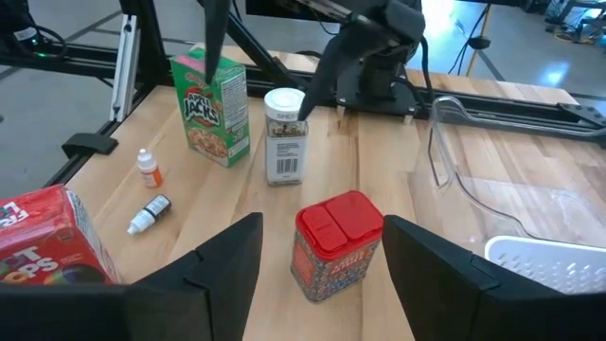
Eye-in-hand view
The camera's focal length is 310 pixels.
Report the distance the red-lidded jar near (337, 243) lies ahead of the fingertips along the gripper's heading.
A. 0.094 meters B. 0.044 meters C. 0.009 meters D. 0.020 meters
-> A
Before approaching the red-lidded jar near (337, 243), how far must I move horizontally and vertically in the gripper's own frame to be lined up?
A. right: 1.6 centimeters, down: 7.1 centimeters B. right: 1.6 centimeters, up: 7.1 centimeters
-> A
